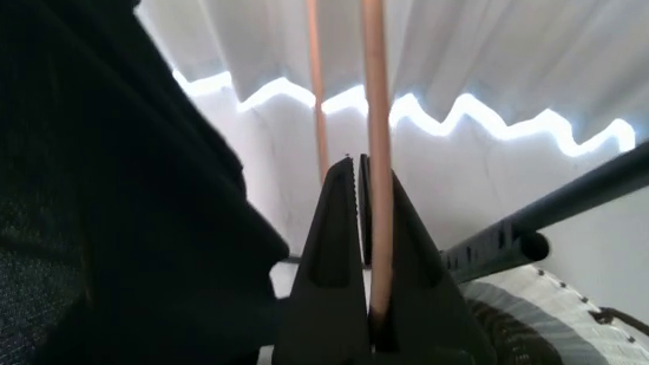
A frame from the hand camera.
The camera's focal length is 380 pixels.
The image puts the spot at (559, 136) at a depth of 44.1 in.
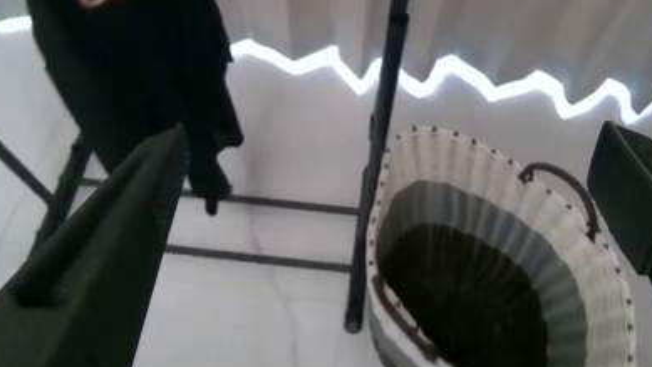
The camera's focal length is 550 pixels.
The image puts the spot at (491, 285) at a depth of 45.4 in.
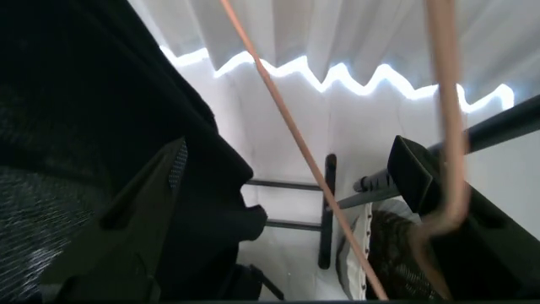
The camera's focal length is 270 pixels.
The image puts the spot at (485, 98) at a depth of 41.4 in.
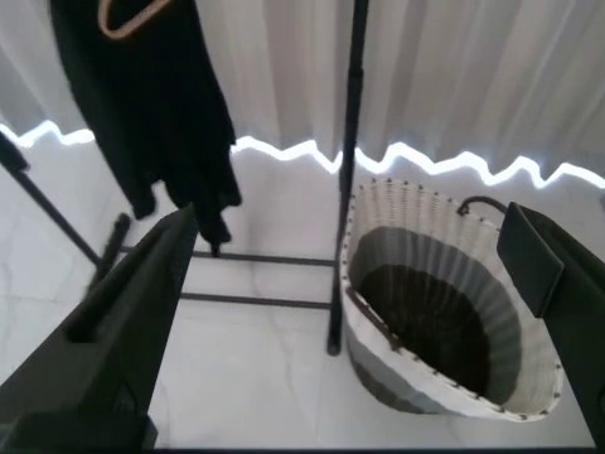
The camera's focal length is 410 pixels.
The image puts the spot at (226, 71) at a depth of 52.0 in.
